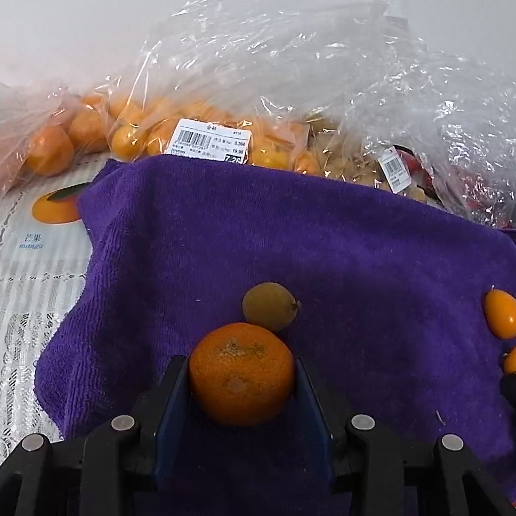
Which half of a non-mirrored copy of this photo contains the part of the purple towel at x=348, y=257, left or right? right
If the robot shifts sideways to the camera's left, does it go toward or away from the purple towel at x=348, y=257? away from
